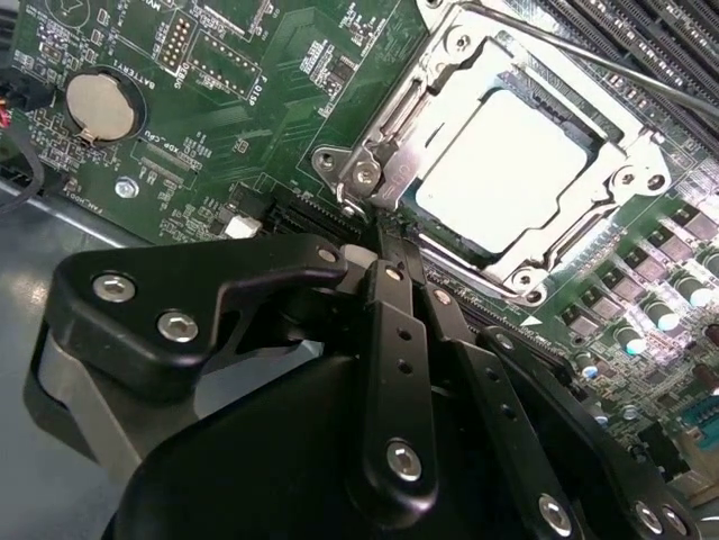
depth reading for the lever hook seen at 352,207 ... 6 in
the thin metal lever rod seen at 628,71 z distance from camera ... 5 in
larger camera distance the coin battery seen at 99,105 or the surface at 123,447 ... the coin battery seen at 99,105
the surface at 144,288 camera depth ... 3 in
depth order the surface at 134,176 vs the cpu cover seen at 443,86 - farther ... the surface at 134,176
the surface at 597,266 observed depth ... 6 in
estimated depth of the surface at 598,394 ... 8 in
